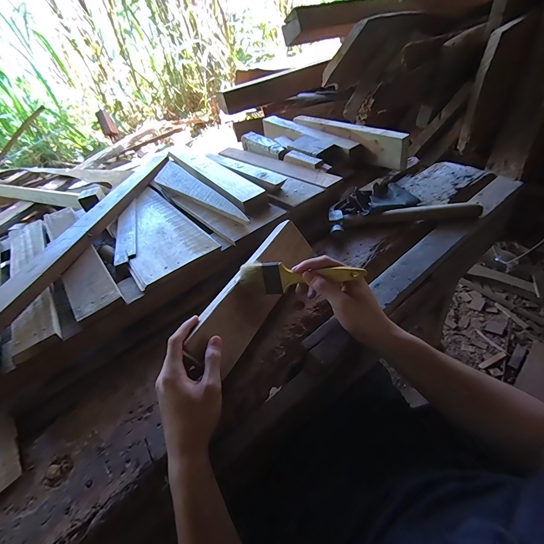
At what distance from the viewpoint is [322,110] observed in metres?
1.775

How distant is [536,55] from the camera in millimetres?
968

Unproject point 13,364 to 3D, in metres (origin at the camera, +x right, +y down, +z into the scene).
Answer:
(-0.358, 0.128, 0.412)

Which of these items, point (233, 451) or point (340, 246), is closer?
point (233, 451)

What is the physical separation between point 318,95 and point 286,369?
5.752 ft

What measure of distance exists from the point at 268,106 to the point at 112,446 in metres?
1.943

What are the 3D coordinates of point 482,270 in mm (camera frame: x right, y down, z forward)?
(905, -4, 1276)

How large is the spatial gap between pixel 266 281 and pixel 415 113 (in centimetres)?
122.6

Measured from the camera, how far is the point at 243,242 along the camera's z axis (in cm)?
61.0

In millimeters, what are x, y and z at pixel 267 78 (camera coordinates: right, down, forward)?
(-26, -1157, 1771)

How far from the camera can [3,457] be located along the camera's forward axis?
1.248 ft

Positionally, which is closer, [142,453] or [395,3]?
[142,453]

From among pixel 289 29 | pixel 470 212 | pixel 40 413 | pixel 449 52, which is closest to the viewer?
pixel 40 413

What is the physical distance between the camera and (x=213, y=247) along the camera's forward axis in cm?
53.7

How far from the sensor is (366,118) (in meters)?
1.376

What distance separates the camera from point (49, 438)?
1.295 feet

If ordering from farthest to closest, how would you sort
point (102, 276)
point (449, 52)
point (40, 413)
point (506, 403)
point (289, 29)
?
point (289, 29) → point (449, 52) → point (102, 276) → point (40, 413) → point (506, 403)

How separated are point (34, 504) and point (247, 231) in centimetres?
46.6

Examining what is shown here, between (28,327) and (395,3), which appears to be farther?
(395,3)

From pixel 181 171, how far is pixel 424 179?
22.81 inches

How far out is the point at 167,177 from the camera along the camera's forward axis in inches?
28.81

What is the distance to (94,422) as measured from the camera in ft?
1.313

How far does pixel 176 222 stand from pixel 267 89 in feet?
4.948
